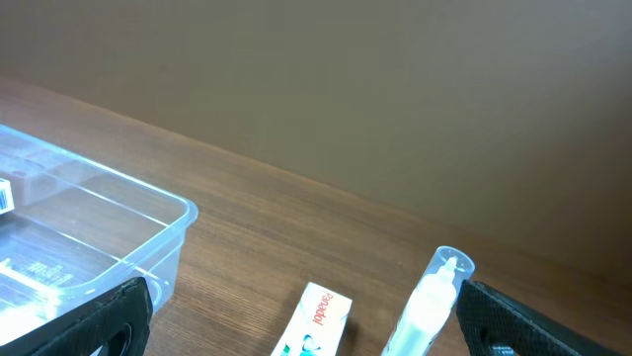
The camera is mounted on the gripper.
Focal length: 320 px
[request] Tell me if the spot at (512, 17) is beyond 0.7 meters from the camera. Answer yes or no.
[reply] no
[request] Measure the straight-line distance from the spot at (227, 195) to the spot at (592, 54).
[reply] 0.585 meters
[request] Is the spot at (331, 277) out past 0.92 meters from the camera? Answer yes or no.
[reply] no
[request] The spot at (84, 166) is how far from the camera?
[reply] 0.324 meters
[request] What depth would a depth sensor at the camera report for the spot at (119, 158)?
[reply] 0.525 meters
[request] What distance separates the spot at (512, 17) from the spot at (84, 166)?
[reply] 0.591 meters
[request] Find the depth of the spot at (227, 195).
[reply] 0.512 meters
